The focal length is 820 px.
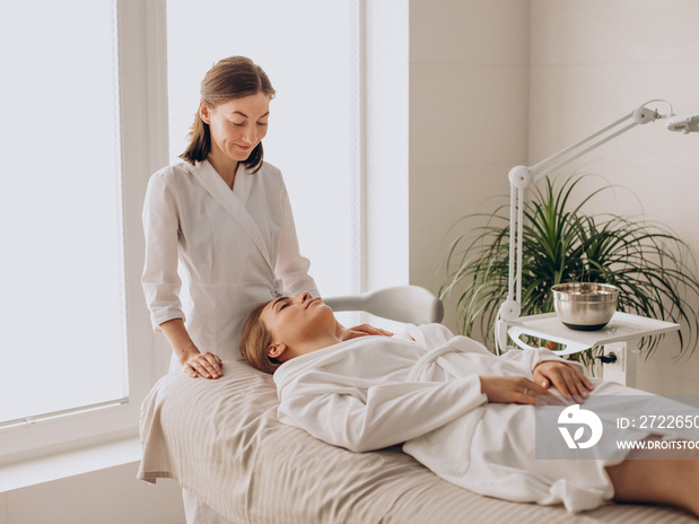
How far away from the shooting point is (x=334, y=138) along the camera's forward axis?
137 inches

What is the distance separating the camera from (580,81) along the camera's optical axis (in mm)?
3388

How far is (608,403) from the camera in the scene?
1702 millimetres

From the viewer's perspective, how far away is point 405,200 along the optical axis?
3.34 m

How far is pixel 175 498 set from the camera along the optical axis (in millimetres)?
2924

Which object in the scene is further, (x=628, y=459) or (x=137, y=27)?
(x=137, y=27)

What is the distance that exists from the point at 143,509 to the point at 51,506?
33cm

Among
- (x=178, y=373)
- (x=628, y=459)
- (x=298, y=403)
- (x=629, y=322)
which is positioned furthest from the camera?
(x=629, y=322)

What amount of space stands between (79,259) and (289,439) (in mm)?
1411

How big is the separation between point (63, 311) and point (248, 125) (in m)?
1.11

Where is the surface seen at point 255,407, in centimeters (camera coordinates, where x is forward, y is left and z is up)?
(194, 22, -34)

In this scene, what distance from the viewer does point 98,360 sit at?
116 inches

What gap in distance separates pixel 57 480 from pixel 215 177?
1166 mm

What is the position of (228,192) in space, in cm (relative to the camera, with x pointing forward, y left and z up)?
(227, 33, 19)

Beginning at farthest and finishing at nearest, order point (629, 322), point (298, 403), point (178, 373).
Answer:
point (629, 322) > point (178, 373) > point (298, 403)

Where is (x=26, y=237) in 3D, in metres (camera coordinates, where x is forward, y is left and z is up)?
(2.76, 1.08, 0.08)

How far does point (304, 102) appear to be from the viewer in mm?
3371

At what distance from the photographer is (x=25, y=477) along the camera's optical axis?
267 centimetres

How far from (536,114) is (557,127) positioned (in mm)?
136

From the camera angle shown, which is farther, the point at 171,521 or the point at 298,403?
the point at 171,521

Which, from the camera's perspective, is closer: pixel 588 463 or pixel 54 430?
pixel 588 463

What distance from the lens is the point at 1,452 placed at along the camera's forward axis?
2.73 meters

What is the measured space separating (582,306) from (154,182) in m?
1.30
